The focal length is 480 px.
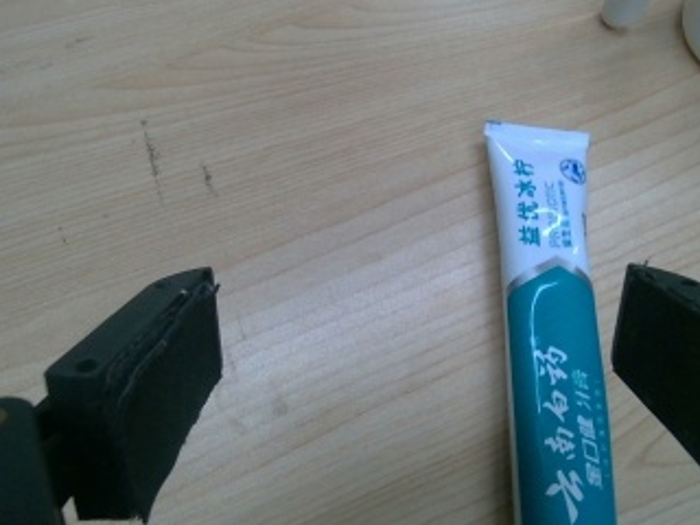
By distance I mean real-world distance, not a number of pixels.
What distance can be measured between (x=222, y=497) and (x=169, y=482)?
0.019 m

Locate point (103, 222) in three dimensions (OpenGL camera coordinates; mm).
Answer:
(-102, 17, -200)

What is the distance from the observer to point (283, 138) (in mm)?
210

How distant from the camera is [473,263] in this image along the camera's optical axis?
191 mm

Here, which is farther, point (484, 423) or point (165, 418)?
point (484, 423)

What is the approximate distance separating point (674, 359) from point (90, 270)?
197 mm

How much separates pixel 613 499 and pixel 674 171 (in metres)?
0.141

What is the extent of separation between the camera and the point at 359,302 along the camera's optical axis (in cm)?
18.7

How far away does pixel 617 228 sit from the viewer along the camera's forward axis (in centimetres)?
19.4

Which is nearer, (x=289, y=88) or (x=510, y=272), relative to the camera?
(x=510, y=272)

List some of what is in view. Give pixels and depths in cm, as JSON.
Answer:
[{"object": "tube", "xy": [552, 329], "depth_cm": 16.2}]

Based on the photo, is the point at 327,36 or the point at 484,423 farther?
the point at 327,36

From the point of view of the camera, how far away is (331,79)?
0.219 meters

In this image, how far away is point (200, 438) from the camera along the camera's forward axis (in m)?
0.173

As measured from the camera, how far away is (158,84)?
8.64 inches

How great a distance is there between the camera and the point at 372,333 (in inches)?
7.21

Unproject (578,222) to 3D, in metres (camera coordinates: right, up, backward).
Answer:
(0.088, 0.015, -0.178)

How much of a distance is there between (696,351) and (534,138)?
0.137 metres
